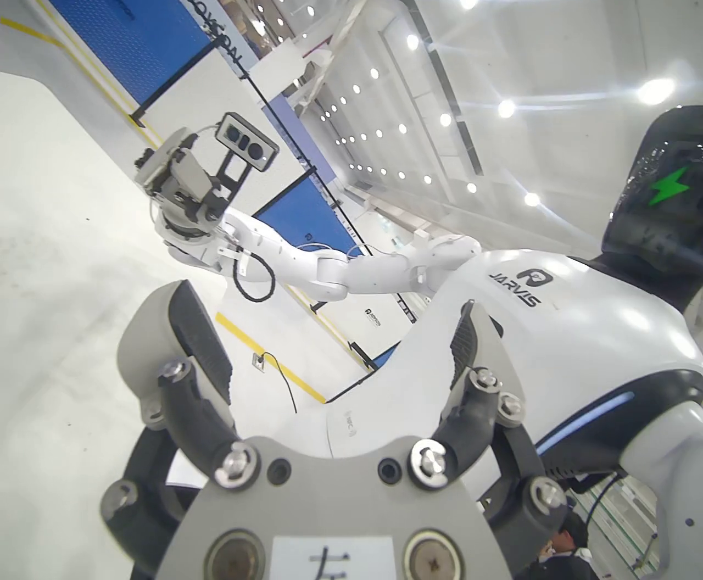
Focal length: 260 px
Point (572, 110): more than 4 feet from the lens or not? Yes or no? Yes.
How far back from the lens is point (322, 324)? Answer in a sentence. Point (322, 324) appears at a camera distance of 12.2 feet.
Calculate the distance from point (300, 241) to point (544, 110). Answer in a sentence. Measured in 3D, the distance from point (300, 241) to point (544, 110) is 12.4 feet.
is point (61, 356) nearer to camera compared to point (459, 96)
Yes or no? Yes.
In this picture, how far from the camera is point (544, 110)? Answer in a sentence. As far as I can tell, point (544, 110) is 11.1 feet from the camera.
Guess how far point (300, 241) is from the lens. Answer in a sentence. In camera coordinates, point (300, 241) has a depth of 10.6 feet.
